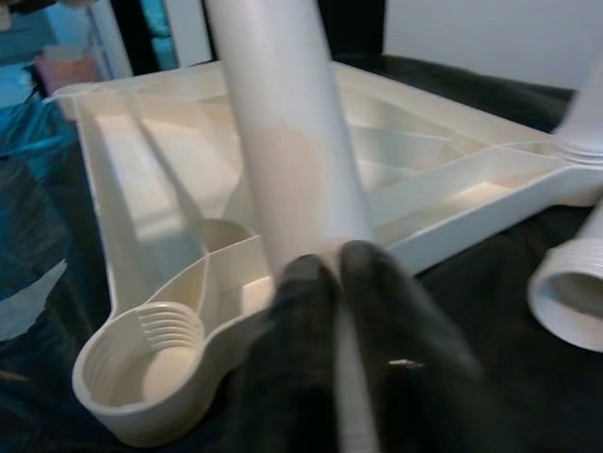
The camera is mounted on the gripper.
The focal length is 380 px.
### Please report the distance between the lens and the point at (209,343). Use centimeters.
11.4 centimeters

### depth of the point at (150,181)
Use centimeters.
29.3 centimeters

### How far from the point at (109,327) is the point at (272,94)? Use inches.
4.0 inches

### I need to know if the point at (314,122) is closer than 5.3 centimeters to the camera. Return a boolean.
false

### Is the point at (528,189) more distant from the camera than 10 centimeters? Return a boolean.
true

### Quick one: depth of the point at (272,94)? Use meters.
0.107 meters

